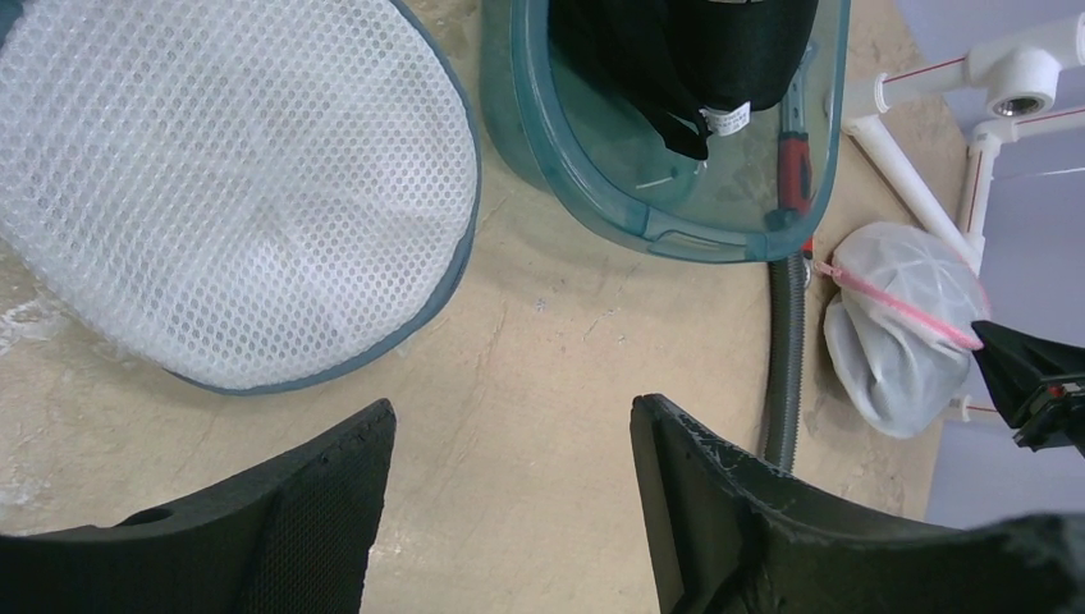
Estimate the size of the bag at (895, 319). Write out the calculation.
Real size: about 15.5 cm
Edges: (834, 255), (959, 386)
Apparent size = sqrt((959 - 834)^2 + (386 - 255)^2) = 181 px
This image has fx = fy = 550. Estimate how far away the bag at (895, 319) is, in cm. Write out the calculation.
Depth = focal length * real size / apparent size = 550 * 15.5 / 181 = 47.1 cm
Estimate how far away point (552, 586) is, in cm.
34.0
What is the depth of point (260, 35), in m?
0.181
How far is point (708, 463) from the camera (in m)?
0.098
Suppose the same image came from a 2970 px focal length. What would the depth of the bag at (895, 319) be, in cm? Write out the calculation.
Depth = focal length * real size / apparent size = 2970 * 15.5 / 181 = 254.3 cm
